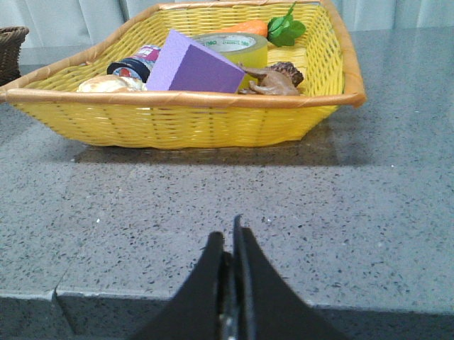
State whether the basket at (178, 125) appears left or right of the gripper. Left.
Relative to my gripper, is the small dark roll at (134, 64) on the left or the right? Left.
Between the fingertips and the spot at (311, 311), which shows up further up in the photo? The fingertips.
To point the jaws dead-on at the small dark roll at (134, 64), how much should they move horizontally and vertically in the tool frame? 0.106 m left, 0.035 m up.
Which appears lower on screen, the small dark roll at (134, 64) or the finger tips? The finger tips.
